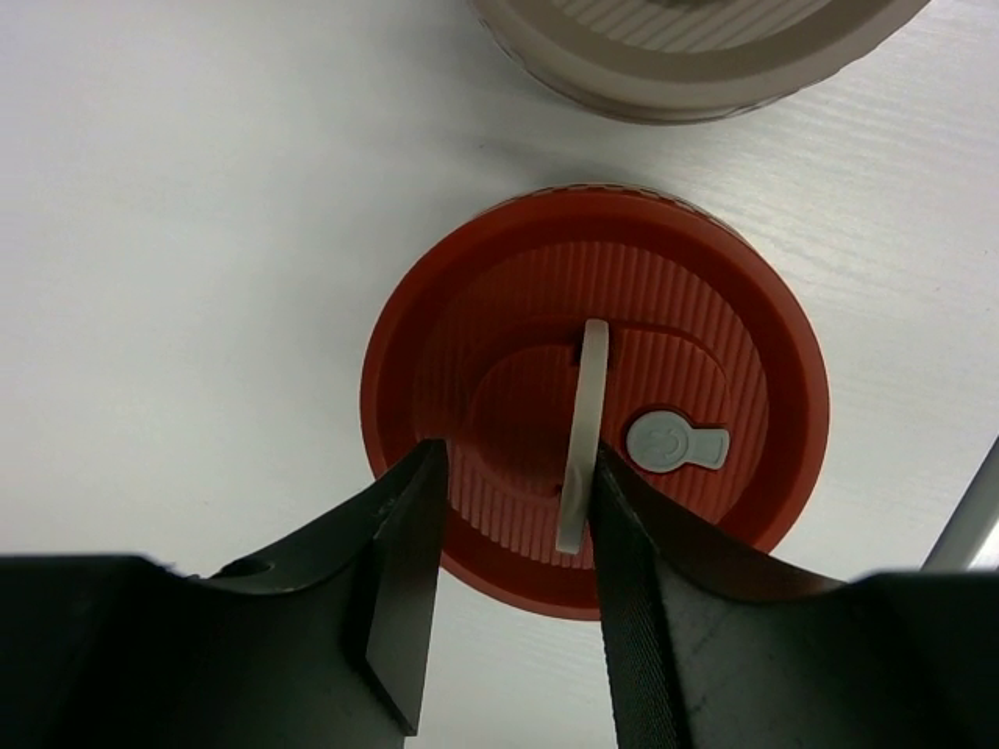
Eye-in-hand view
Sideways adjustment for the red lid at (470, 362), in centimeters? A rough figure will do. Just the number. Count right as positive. -1
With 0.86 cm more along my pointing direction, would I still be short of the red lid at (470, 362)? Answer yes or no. Yes
